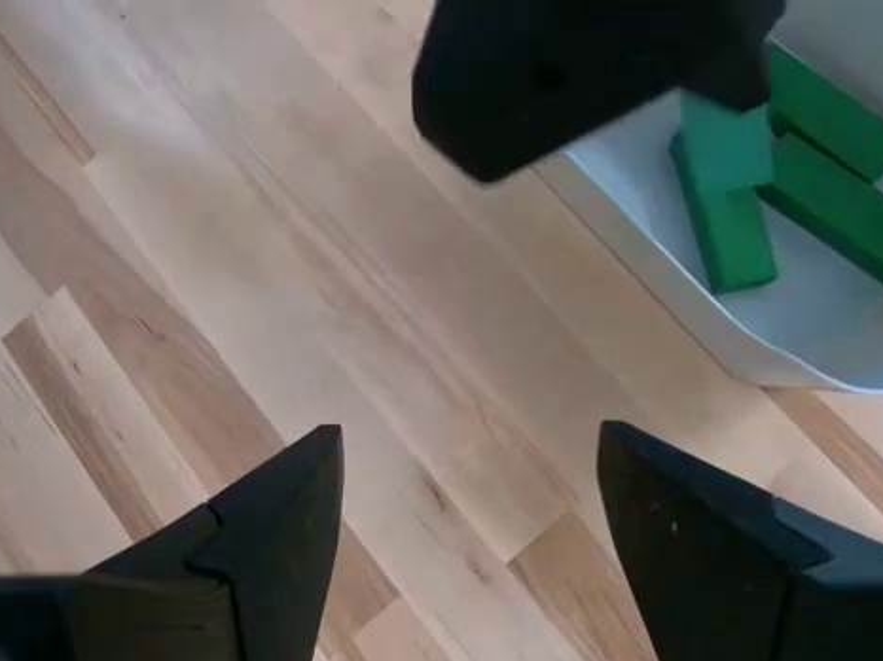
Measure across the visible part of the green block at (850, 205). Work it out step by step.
Real span ≈ 2.7 cm
Opposite edges: (826, 243), (865, 185)
Span in pixels = √((865 − 826)² + (243 − 185)²) = 70 px
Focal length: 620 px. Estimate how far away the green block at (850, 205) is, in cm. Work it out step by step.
Distance from the camera = focal length × real span ÷ span in pixels = 620 × 2.7 ÷ 70 = 23.9 cm
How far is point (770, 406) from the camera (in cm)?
26.5
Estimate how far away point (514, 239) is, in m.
0.29
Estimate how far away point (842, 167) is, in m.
0.26
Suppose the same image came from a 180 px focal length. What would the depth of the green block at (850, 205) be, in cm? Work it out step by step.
Distance from the camera = focal length × real span ÷ span in pixels = 180 × 2.7 ÷ 70 = 6.9 cm
